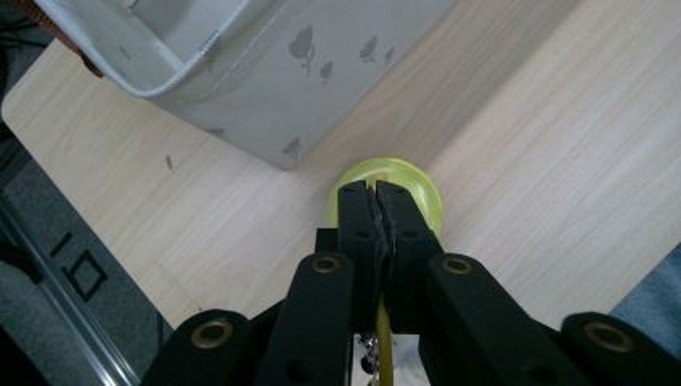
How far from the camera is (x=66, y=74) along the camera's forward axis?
1.310 ft

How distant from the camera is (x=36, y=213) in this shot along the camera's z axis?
1.167 metres

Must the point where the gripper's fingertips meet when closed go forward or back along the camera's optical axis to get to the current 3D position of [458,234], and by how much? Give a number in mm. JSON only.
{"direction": "forward", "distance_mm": 189}

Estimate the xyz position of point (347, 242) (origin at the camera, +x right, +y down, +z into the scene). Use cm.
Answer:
(0.2, 1.2, 8.6)

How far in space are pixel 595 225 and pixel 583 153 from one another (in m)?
0.060

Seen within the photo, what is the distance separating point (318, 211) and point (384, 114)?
10.8 centimetres

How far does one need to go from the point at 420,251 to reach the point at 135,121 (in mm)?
388

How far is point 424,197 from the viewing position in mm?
291

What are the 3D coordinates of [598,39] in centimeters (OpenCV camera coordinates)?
(22.0, -13.2, 29.5)

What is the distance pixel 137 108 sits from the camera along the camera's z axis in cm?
37.6

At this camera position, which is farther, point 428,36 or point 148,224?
point 148,224

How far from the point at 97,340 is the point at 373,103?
121.5 cm

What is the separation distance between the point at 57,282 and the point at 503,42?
1408 millimetres

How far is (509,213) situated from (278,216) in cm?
20.7

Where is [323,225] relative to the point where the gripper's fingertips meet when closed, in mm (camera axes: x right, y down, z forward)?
(-25, 23, 210)

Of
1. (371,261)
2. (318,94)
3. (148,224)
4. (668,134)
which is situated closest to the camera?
(371,261)

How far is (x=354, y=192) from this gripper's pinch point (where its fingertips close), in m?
0.017

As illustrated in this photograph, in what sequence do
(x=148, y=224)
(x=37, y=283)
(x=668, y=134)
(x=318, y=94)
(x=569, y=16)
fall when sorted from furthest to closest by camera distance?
1. (x=37, y=283)
2. (x=148, y=224)
3. (x=569, y=16)
4. (x=668, y=134)
5. (x=318, y=94)

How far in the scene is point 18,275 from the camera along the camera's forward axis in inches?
45.45

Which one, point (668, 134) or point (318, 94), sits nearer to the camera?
point (318, 94)

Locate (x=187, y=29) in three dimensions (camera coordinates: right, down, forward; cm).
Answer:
(-16.2, -17.3, 36.6)

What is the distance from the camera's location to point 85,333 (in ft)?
3.563

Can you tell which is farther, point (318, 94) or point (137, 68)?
point (318, 94)

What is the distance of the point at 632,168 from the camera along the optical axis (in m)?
0.282

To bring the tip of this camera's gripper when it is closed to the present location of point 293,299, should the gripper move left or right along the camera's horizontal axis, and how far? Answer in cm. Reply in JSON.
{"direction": "left", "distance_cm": 1.8}

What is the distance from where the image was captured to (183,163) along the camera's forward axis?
1.176 ft

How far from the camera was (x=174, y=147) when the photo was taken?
14.26 inches
